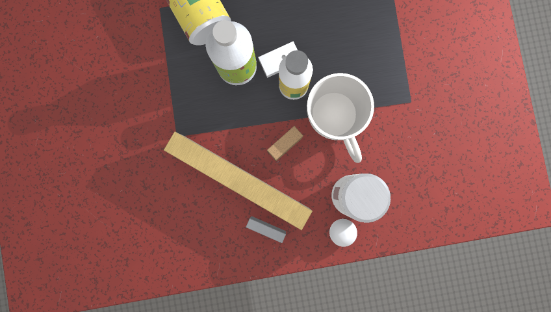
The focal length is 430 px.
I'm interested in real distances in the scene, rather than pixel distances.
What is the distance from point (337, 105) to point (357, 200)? 19 centimeters
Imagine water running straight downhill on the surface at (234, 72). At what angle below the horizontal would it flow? 90°
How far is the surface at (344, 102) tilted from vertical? 90°
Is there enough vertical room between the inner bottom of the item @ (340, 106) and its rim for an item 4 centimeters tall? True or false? True
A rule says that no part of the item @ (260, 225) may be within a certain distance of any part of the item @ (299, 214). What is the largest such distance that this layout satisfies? 2 centimeters
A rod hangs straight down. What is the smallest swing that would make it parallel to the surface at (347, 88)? 8°
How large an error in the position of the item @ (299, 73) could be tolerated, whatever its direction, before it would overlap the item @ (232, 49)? 4 centimeters
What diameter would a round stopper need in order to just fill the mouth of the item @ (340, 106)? 9 centimeters
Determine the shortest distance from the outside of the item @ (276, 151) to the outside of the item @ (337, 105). 2 centimeters
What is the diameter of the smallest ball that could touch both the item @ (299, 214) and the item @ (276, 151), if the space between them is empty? 4 centimeters
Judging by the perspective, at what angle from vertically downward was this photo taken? 4°
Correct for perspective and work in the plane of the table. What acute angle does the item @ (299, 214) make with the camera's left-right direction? 30°
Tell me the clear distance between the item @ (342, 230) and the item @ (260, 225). 7 centimeters
